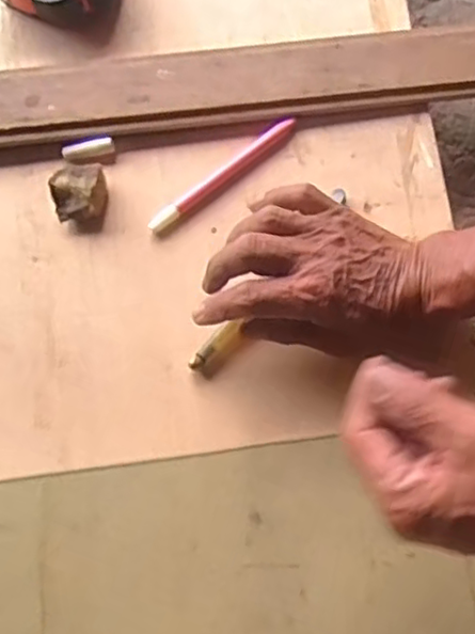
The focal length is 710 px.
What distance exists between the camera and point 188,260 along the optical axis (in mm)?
517

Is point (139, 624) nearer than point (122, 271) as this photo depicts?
Yes

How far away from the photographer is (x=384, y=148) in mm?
521

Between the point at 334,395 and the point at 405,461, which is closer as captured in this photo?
the point at 405,461

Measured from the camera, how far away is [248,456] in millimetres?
473

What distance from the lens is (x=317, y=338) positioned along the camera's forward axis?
46.0cm

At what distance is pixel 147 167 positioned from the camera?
0.54m

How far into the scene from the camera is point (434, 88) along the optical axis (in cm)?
51.5

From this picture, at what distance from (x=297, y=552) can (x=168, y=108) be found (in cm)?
32.2

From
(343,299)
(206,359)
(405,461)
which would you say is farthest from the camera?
(206,359)

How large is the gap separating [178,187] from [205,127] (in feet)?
0.15

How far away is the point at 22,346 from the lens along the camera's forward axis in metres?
0.51

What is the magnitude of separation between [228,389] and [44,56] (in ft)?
0.97

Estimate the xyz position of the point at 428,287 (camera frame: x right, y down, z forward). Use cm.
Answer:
(12.0, -1.8, 43.9)

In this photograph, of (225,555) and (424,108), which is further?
(424,108)

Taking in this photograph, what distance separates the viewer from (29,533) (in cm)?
47.7

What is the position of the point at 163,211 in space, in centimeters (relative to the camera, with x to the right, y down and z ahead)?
(-5.0, -7.3, 51.9)

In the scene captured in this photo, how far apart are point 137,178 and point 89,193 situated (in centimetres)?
4.1

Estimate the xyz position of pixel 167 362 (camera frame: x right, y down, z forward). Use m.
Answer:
(-0.048, 0.032, 0.500)

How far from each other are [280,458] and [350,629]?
0.12m

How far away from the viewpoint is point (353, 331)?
0.44 metres

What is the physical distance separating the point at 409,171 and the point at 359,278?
0.408 feet

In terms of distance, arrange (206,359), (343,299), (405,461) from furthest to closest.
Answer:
(206,359) → (343,299) → (405,461)
